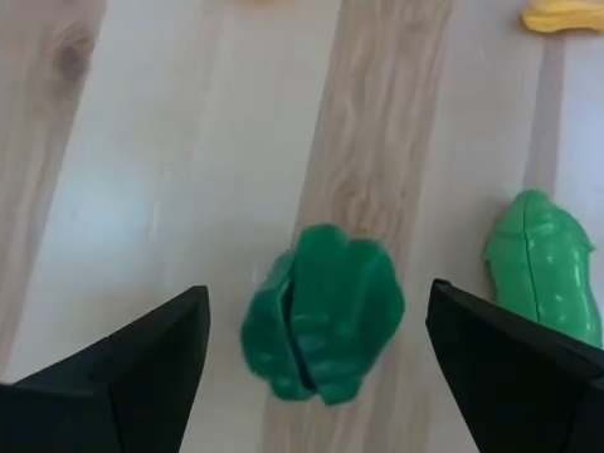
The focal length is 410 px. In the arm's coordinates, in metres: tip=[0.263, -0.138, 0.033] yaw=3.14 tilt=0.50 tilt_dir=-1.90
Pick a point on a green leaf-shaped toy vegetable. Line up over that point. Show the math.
Green leaf-shaped toy vegetable: at (326, 308)
Spot straight below the gripper: (315, 301)
Gap right in the image: about 0.002 m
Gap up in the image: about -0.002 m
Image right, in the arm's axes = (cos(yaw), sin(yaw)) = (cos(3.14), sin(3.14)) = (-1.000, 0.002)
Image up, in the arm's axes = (-sin(yaw), cos(yaw)) = (-0.002, -1.000)
Move = gap right * image right + gap up * image up = 0.002 * (-1.000, 0.002) + (-0.002) * (-0.002, -1.000) = (-0.002, 0.002) m
Goal = tip + move = (0.263, -0.138) + (-0.002, 0.002) = (0.261, -0.136) m
Length of the move = sqrt((-0.002)^2 + 0.002^2) = 0.003 m
Lined up already (within 0.02 m)? 0.003 < 0.02, so yes
